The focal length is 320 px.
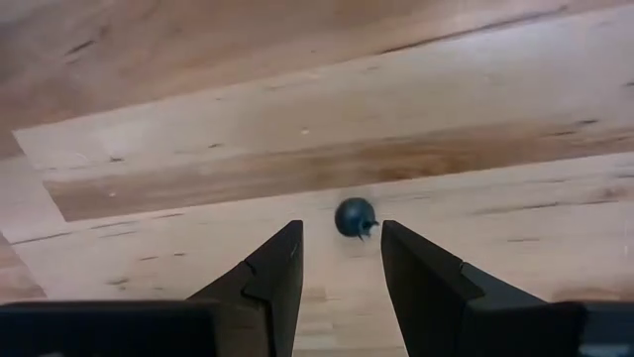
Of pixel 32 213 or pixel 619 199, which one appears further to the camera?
pixel 32 213

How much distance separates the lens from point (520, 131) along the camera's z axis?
0.342ft

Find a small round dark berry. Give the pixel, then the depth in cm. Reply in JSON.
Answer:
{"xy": [355, 216], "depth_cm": 12.0}

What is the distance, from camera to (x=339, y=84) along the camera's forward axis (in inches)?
4.16

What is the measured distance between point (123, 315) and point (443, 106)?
10.1cm

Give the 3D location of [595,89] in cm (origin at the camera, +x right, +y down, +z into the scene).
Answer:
(8.4, -2.8, 9.6)

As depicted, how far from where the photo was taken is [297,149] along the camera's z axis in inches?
4.61

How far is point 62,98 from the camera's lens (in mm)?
121

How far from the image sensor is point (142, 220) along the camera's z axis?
14.1cm

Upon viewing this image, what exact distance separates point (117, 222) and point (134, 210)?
0.041 feet

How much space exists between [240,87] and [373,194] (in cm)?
6.1

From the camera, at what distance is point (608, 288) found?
0.409 ft

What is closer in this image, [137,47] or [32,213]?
[137,47]

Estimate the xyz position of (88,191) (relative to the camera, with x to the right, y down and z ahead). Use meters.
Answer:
(-0.100, 0.005, 0.138)

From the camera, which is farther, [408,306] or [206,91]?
[206,91]

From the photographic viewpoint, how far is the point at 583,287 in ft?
0.41

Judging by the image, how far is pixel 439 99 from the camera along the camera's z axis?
4.08 inches

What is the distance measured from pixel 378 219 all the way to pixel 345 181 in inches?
0.81
